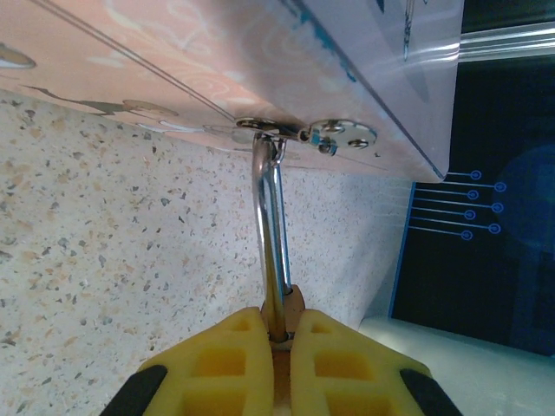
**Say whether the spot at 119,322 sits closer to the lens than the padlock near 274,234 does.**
No

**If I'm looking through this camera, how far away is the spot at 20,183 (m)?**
Around 0.093 m

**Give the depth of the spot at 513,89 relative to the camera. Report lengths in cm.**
Around 60.1 cm

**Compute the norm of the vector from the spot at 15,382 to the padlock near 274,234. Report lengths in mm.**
Around 90 mm

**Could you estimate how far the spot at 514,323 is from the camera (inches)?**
Around 20.2 in

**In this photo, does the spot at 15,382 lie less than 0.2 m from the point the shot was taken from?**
Yes

